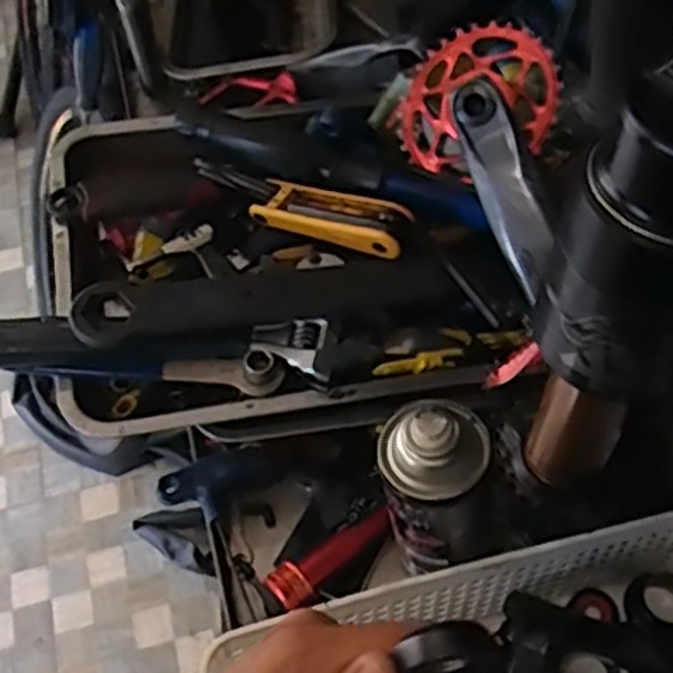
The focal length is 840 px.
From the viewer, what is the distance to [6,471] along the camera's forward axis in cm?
168.3

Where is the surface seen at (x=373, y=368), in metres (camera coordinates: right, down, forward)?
(0.026, 0.023, 0.597)

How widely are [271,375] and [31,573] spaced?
3.738 feet

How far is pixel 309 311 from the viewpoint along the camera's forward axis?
1.999ft

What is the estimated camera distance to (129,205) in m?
0.688

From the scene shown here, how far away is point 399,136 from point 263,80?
26.3cm

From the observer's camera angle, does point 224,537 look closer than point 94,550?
Yes

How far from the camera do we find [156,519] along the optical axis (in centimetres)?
156.6

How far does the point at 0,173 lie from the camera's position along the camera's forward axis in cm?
224.1

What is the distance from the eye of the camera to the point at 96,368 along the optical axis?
584 mm

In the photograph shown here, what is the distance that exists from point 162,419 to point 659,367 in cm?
35.9

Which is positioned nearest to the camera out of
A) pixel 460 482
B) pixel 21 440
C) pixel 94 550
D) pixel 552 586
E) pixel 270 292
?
pixel 460 482

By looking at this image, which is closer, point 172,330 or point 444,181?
point 172,330

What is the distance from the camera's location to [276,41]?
1.022 meters

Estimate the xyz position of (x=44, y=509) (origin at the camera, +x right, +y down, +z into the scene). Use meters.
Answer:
(-0.565, 0.335, 1.616)

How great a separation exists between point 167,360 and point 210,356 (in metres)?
0.030

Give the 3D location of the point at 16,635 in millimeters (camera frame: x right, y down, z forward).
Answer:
(-565, 528, 1464)

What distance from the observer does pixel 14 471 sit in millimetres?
1681

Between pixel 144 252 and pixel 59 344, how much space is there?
0.133 meters

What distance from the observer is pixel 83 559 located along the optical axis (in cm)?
154.7

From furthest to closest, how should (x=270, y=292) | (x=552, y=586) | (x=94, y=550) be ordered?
(x=94, y=550)
(x=270, y=292)
(x=552, y=586)

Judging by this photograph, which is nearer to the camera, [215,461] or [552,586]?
[552,586]

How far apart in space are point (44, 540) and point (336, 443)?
113.0cm
